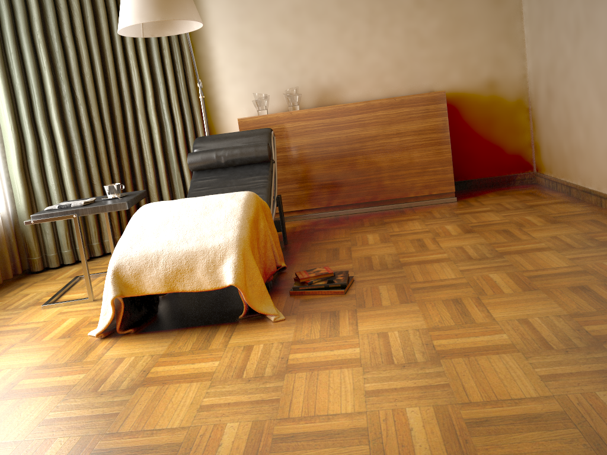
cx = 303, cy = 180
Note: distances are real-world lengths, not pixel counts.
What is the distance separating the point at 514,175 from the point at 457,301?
2.73m

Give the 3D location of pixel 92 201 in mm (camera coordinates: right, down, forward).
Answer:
(-1206, 119, 2996)

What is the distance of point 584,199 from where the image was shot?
12.1ft

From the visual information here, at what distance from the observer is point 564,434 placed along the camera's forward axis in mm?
1290

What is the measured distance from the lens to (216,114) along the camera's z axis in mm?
4704

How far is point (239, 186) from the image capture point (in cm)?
344

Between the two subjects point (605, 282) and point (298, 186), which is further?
point (298, 186)

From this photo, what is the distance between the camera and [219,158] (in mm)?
3529

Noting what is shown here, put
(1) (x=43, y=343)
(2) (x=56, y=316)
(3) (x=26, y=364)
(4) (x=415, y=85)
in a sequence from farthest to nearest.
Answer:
(4) (x=415, y=85)
(2) (x=56, y=316)
(1) (x=43, y=343)
(3) (x=26, y=364)

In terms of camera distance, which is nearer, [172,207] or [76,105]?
[172,207]

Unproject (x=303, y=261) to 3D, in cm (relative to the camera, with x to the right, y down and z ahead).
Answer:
(0, 48, 311)

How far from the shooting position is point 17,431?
1.65 metres

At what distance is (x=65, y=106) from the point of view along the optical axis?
3.78 m

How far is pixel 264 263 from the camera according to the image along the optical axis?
2589 mm

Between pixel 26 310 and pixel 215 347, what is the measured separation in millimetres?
1434

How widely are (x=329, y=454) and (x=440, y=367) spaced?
53 centimetres

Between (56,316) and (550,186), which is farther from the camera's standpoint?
(550,186)

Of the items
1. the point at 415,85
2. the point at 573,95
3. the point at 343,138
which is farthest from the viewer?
the point at 415,85

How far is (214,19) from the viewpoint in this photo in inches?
181

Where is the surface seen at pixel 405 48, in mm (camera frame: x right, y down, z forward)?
(882, -1136, 4519)

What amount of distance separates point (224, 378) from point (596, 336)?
1.26 metres

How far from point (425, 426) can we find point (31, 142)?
3.27 metres

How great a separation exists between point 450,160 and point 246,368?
2829mm
